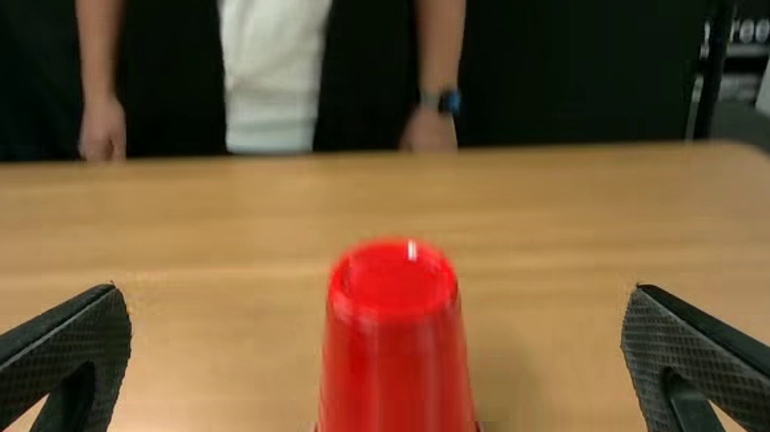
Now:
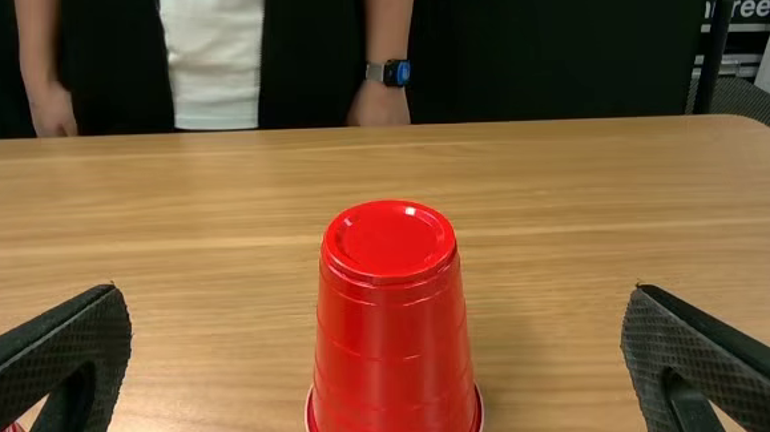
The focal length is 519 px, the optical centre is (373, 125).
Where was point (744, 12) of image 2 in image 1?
[743, 38]
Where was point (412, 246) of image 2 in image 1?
[414, 284]
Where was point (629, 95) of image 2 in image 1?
[629, 120]
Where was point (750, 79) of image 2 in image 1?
[751, 102]
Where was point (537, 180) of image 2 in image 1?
[538, 209]
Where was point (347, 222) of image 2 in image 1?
[353, 260]
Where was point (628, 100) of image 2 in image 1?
[628, 126]
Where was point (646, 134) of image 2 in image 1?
[646, 163]
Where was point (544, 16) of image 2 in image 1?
[544, 43]
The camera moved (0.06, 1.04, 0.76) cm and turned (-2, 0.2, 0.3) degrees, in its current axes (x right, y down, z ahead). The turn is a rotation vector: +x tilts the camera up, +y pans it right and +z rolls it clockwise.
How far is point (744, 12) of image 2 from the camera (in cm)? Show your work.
Same point in image 1: (743, 38)
Lens distortion: small
Without the rotation = (743, 38) rotated by (2, -0.2, -0.3) degrees = (742, 18)
Shift in y = 18 − 12 = 6 px, too small to triangulate
Depth ≈ 217.5 cm
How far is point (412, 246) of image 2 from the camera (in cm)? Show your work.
Same point in image 1: (414, 284)
Lens distortion: small
Without the rotation = (414, 284) rotated by (2, -0.2, -0.3) degrees = (413, 264)
Shift in y = 264 − 246 = 18 px
Pixels from centre = 264 − 125 = 139 px
Depth = (focal length × move down − pixels from centre × move ahead) / shift = (519 × 1.04 − 139 × 0.76) / 18 = (539.76 − 105.64) / 18 = 434.12 / 18 = 24.1 cm
